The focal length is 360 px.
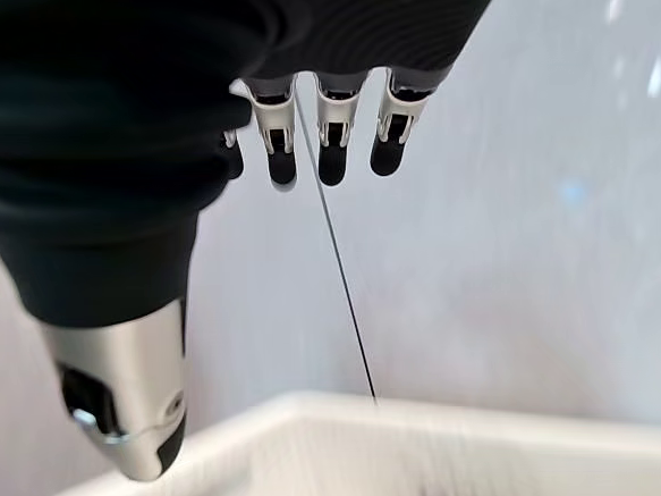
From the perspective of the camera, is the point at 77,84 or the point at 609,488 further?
the point at 609,488

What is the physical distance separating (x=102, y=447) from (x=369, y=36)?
0.104 metres

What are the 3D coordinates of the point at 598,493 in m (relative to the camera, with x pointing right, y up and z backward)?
(0.176, -0.162, -0.243)

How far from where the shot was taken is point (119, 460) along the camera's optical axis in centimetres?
8.1

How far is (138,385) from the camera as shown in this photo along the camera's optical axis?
0.237ft

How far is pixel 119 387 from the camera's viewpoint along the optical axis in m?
0.070

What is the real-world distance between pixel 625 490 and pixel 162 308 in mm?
312

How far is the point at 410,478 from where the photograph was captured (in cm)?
32.0

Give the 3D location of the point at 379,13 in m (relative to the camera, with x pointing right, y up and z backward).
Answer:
(0.009, 0.043, -0.069)

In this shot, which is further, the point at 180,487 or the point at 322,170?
the point at 180,487

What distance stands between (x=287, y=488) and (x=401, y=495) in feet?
0.378

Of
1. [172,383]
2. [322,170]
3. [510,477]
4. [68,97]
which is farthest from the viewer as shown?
[510,477]

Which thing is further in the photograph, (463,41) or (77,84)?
(463,41)

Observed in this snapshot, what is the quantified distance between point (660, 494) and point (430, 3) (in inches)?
12.27

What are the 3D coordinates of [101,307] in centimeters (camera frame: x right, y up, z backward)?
(-3.9, -1.0, -5.8)

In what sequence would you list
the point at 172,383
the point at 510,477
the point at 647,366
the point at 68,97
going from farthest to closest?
the point at 647,366, the point at 510,477, the point at 172,383, the point at 68,97

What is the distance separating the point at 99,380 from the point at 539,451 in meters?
0.301

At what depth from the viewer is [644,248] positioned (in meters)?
0.452

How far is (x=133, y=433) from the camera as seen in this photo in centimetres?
7.7

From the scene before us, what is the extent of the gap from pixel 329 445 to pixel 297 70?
15.15 inches

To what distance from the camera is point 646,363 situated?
45.0 centimetres

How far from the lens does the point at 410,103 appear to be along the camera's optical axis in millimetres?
143

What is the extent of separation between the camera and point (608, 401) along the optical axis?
470 mm
